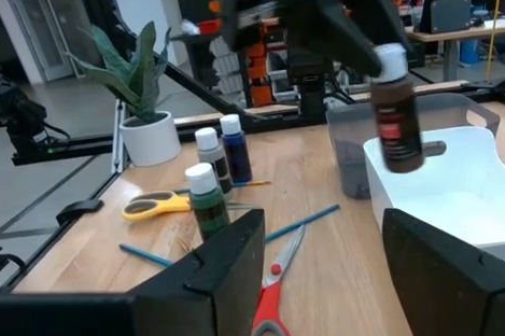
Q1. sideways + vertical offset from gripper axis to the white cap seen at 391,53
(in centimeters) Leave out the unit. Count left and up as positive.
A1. (-6.5, 4.1)

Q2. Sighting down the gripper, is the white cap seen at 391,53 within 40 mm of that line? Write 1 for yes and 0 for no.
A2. 0

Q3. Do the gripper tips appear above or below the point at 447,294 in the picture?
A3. above

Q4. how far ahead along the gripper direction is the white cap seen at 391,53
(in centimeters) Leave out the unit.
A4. 16.4

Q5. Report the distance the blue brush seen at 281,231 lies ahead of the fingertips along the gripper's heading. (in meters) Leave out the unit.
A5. 0.244

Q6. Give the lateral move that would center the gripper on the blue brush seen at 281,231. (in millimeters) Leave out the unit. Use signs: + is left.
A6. 16

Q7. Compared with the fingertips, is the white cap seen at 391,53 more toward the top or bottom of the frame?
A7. top

